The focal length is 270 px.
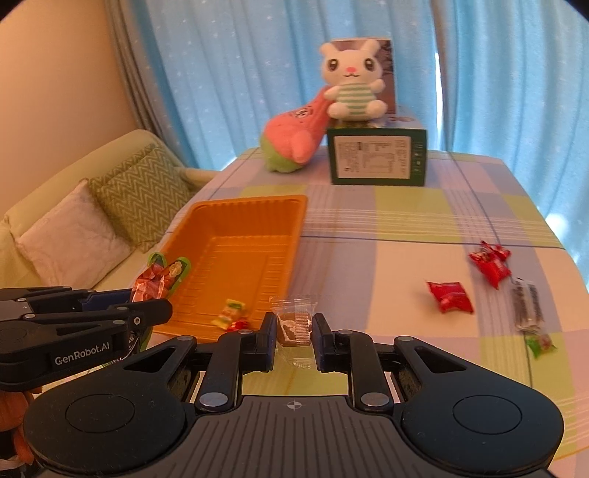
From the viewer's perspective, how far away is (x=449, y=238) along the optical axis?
40.5 cm

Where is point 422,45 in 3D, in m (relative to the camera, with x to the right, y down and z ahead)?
(0.334, -0.545, 0.502)

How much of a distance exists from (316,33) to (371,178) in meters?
0.57

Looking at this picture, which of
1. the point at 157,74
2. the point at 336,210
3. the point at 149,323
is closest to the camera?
the point at 149,323

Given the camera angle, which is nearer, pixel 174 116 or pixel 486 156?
pixel 486 156

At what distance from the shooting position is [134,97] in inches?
48.30

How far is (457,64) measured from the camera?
1.658 ft

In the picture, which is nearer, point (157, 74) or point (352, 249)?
point (352, 249)

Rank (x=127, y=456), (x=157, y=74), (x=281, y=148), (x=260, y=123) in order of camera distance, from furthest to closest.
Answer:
(x=157, y=74), (x=260, y=123), (x=281, y=148), (x=127, y=456)

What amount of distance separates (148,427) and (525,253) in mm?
523

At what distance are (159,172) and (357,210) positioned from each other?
100.1 cm

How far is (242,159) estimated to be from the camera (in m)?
0.79

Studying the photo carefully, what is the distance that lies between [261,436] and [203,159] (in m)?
1.51

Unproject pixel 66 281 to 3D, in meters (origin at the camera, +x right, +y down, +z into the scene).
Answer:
(-0.945, 0.108, 0.857)

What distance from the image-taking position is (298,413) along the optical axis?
0.175ft

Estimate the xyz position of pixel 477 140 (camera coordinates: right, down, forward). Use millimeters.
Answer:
(568, -356, 661)

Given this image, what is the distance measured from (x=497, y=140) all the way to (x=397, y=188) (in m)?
0.45

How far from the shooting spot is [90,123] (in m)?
1.10

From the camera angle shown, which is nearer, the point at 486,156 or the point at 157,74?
the point at 486,156

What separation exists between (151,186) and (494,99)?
4.395ft

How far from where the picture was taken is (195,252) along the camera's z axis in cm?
46.0

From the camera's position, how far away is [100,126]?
1.16 metres

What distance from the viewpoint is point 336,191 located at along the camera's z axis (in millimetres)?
560
